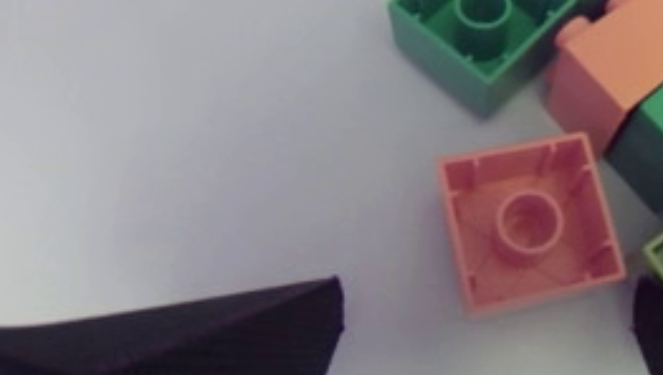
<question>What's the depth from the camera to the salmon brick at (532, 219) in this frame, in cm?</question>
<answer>About 11.4cm.</answer>
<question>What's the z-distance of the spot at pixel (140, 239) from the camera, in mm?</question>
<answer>About 150mm.</answer>
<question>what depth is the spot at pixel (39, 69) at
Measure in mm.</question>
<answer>About 177mm.</answer>
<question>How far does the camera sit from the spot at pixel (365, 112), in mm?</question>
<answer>About 146mm.</answer>
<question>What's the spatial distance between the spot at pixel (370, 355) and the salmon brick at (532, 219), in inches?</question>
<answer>About 1.9in.</answer>
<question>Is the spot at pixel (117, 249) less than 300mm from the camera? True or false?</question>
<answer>True.</answer>
